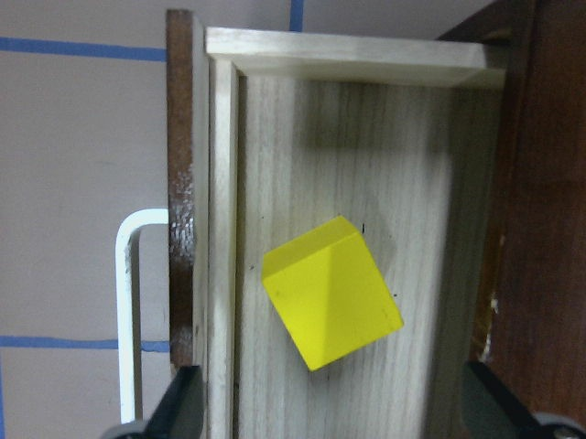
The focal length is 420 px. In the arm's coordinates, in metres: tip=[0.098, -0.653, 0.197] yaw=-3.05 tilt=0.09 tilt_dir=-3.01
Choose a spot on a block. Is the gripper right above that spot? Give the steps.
Block: pixel (326, 288)
Where the gripper would land: (313, 331)
Gap right in the image ≈ 0.006 m
Gap up in the image ≈ 0.021 m
Image right, in the arm's axes = (cos(yaw), sin(yaw)) = (cos(-3.05), sin(-3.05)) = (-0.996, -0.091)
Image up, in the arm's axes = (-sin(yaw), cos(yaw)) = (0.091, -0.996)
Move = gap right × image right + gap up × image up = 0.006 × (-0.996, -0.091) + 0.021 × (0.091, -0.996) = (-0.004, -0.021) m
New position = tip + move = (0.098, -0.653) + (-0.004, -0.021) = (0.094, -0.674) m
Distance to move = √((-0.004)² + (-0.021)²) = 0.021 m
Lined up (within 0.02 m)? 0.021 ≥ 0.02, so no
